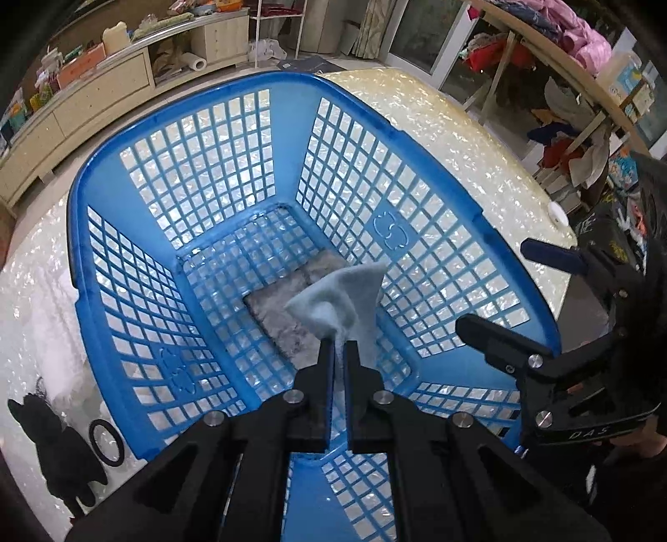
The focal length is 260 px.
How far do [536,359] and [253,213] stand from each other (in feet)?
0.80

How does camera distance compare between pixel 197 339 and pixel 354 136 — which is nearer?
pixel 354 136

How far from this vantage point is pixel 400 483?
0.146 ft

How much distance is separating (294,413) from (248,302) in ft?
0.46

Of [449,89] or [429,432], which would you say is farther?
[449,89]

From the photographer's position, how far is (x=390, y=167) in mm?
143

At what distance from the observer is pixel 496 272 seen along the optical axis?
0.12m

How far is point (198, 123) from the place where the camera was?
4.81 inches

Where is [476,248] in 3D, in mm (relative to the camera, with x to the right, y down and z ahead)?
(79, -18, 130)

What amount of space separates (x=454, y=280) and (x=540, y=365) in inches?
3.12

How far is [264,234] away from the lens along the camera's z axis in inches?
9.07

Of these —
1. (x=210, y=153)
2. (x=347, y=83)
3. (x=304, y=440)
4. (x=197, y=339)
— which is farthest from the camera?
(x=347, y=83)

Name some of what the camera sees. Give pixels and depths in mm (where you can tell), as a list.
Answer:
- blue basket [387,133]: 129 mm
- pale blue cloth [339,298]: 125 mm
- grey cloth [287,308]

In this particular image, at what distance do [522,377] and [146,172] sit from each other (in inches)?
9.15

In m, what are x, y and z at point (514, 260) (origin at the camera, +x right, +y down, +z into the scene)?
(0.092, -0.010, 0.109)

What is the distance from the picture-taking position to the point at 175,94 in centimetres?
90.3

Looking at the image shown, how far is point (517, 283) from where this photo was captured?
111 mm

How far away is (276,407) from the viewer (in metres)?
0.07
